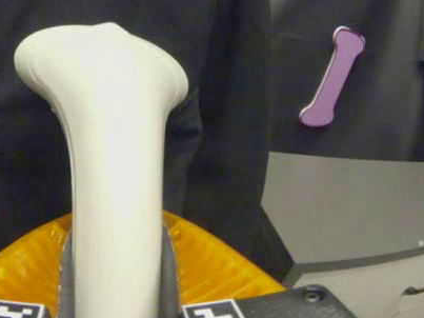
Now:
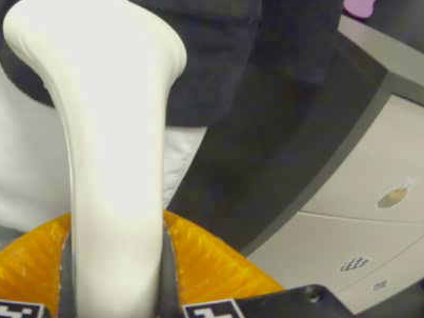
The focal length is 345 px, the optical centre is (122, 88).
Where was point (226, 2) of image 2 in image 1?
hidden
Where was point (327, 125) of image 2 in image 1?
hidden
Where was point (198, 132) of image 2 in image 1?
hidden
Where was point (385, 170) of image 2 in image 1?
hidden
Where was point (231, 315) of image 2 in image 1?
on the gripper
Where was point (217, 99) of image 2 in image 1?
hidden
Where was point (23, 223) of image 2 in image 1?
out of view
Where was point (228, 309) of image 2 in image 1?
on the gripper
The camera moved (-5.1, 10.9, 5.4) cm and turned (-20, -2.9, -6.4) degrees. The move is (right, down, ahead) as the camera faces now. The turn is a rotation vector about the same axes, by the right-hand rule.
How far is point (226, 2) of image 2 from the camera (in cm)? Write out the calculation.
Same point in image 1: hidden, so can't triangulate
Estimated depth ~ 22.1 cm
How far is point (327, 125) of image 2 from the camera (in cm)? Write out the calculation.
Same point in image 1: hidden, so can't triangulate
Estimated depth ~ 24.8 cm
